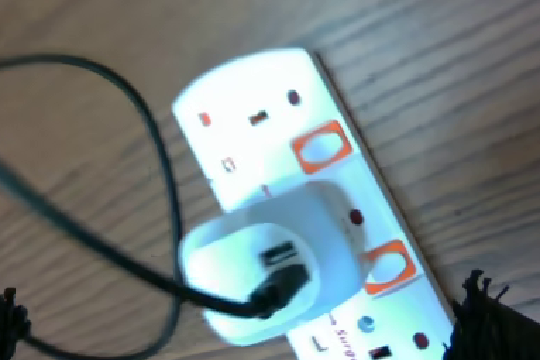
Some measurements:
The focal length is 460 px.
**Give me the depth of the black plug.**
Roughly 14.4 cm.

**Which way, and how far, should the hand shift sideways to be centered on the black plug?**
1.1 cm right to line up with the black plug.

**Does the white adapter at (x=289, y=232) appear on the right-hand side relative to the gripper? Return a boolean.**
True

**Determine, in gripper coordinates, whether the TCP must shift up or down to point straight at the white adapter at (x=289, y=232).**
In the tool frame, the vertical direction toward the white adapter at (x=289, y=232) is down.

